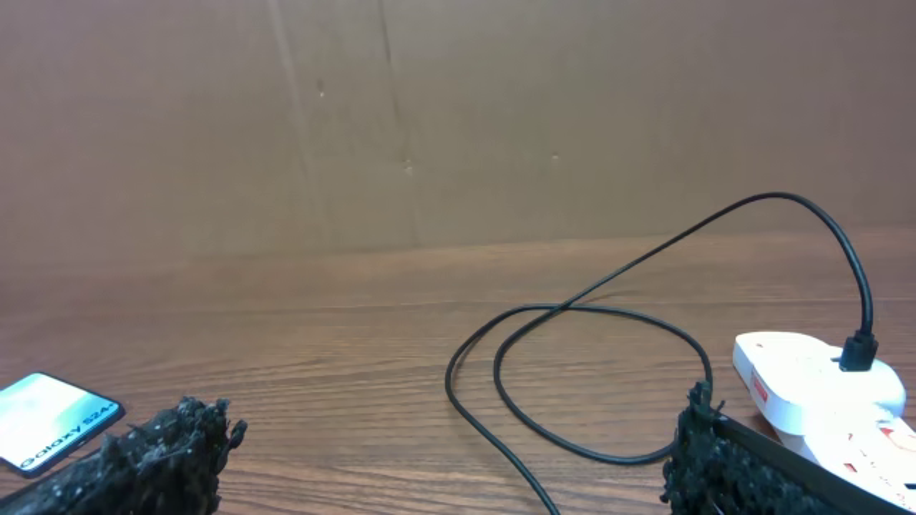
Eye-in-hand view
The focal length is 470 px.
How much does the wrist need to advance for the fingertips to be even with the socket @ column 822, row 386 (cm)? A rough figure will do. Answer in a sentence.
To be level with the socket @ column 822, row 386, the gripper must still advance 14 centimeters.
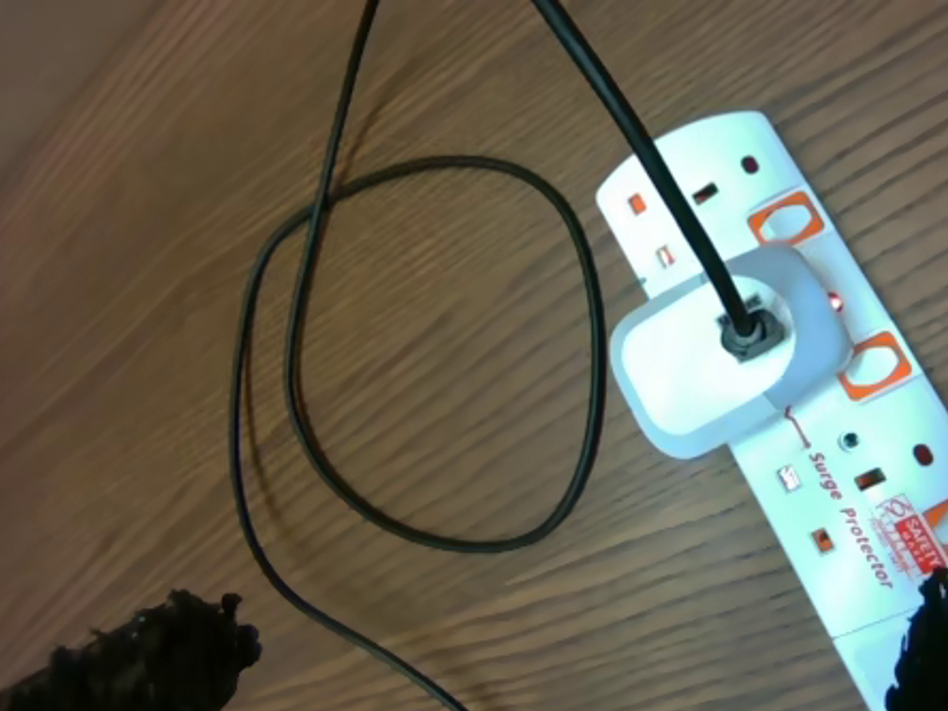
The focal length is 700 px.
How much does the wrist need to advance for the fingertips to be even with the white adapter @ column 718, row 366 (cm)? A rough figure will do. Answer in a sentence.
To be level with the white adapter @ column 718, row 366, the gripper must still advance 12 centimeters.
